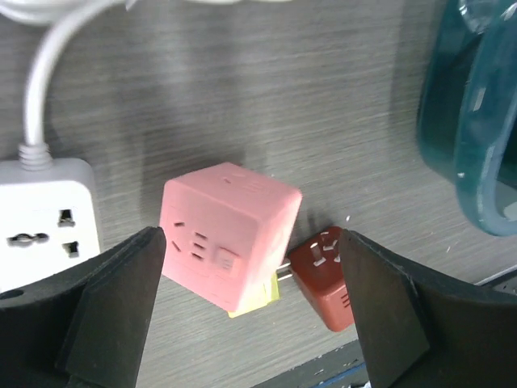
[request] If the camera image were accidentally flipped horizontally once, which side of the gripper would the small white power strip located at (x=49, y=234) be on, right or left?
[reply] right
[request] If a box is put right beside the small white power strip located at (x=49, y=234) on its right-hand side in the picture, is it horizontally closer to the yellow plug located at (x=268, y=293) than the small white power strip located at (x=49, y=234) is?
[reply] yes
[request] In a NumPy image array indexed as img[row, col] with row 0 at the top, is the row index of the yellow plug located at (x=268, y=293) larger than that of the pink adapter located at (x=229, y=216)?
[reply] yes
